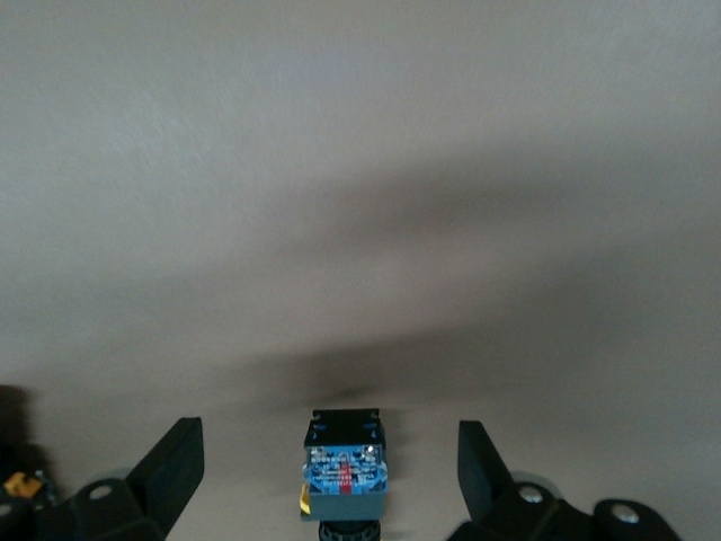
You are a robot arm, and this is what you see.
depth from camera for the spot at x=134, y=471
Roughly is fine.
approximately 12 centimeters
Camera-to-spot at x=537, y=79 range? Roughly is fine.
approximately 17 centimeters
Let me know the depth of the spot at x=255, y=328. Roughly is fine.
approximately 20 centimeters
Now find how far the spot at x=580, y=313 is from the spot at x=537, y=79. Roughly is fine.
approximately 10 centimeters
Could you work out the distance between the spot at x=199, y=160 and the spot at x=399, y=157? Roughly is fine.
approximately 8 centimeters
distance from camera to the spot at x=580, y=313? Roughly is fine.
approximately 19 centimeters
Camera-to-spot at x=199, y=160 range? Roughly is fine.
approximately 18 centimeters
